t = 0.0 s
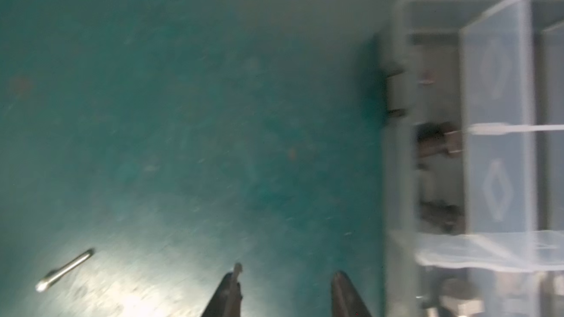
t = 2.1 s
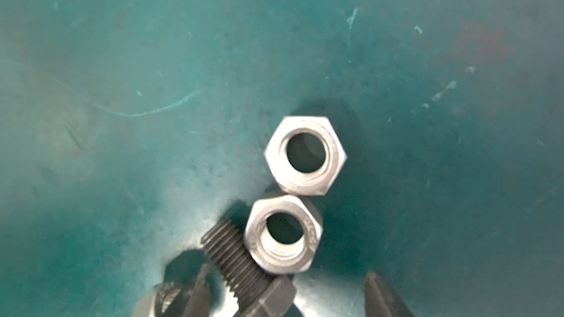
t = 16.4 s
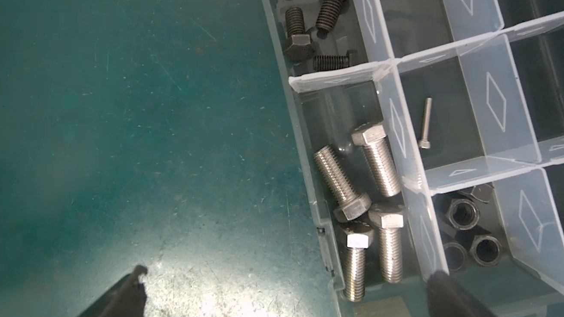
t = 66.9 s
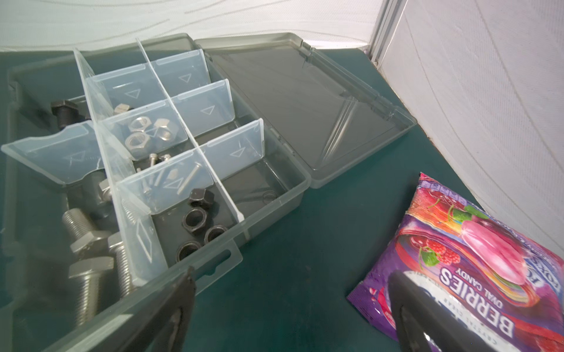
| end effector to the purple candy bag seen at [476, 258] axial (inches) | 2.0 |
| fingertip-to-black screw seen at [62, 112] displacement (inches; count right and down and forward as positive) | -10.4, -1.5, 7.0 |
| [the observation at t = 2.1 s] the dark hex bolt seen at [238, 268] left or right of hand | left |
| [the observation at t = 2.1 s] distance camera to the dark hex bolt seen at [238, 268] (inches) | 3.8 |
